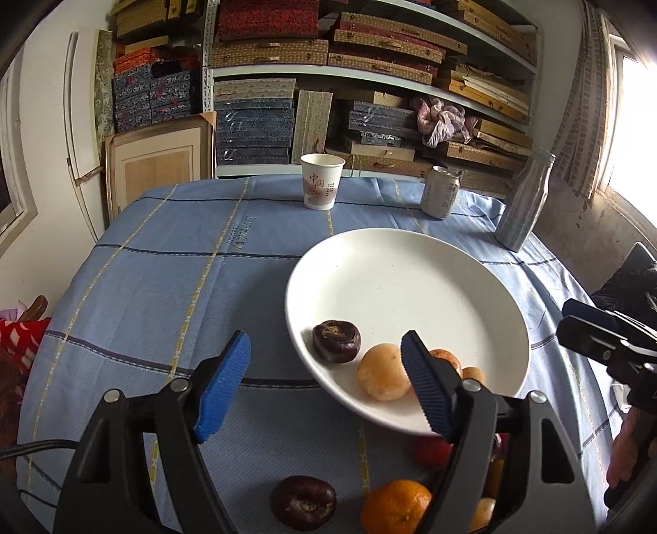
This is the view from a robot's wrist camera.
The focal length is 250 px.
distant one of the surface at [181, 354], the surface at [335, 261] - the surface at [335, 261]
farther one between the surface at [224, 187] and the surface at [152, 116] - the surface at [152, 116]
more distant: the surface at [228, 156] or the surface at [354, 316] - the surface at [228, 156]
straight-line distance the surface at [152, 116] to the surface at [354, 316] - 143.2 centimeters
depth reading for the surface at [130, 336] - 19.2 centimeters
